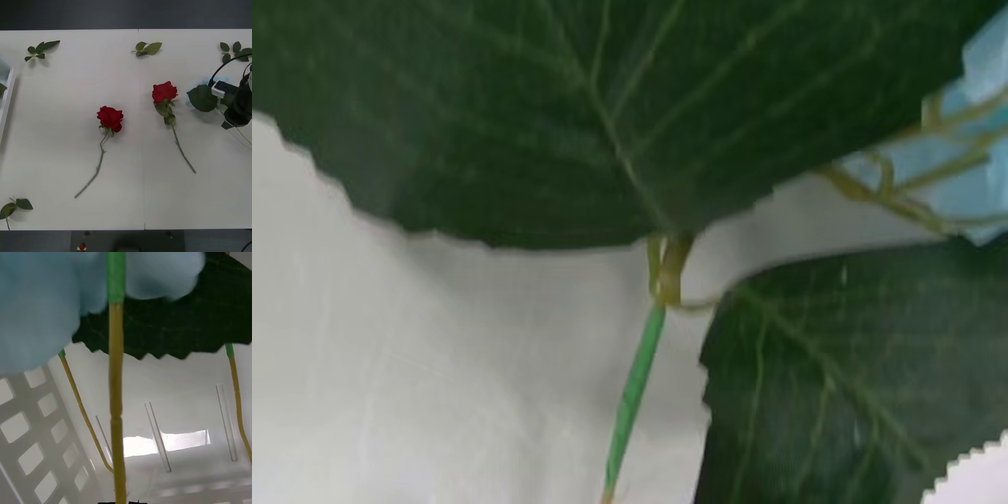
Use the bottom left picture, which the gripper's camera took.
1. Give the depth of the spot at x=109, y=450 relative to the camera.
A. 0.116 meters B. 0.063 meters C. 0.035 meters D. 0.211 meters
D
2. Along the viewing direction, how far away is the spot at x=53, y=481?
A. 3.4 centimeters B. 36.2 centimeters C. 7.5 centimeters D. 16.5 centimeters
D
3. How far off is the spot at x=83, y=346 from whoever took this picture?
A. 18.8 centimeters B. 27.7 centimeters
A
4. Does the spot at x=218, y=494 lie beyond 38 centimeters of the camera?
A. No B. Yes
A
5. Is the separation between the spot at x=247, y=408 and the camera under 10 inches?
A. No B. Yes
B
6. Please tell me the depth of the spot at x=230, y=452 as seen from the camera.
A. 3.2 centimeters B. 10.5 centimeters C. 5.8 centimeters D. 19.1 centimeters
D
